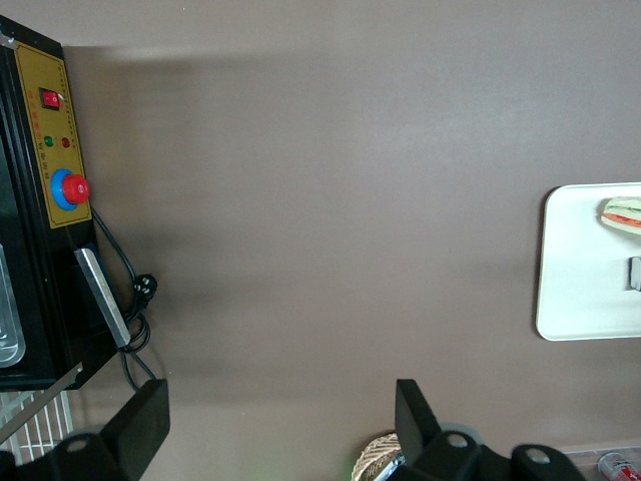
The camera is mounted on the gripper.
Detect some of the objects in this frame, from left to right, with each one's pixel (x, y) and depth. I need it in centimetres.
- white wire rack: [19, 423], 41.9 cm
- black machine: [59, 313], 48.4 cm
- wicker basket: [378, 461], 65.1 cm
- white tray: [585, 292], 63.1 cm

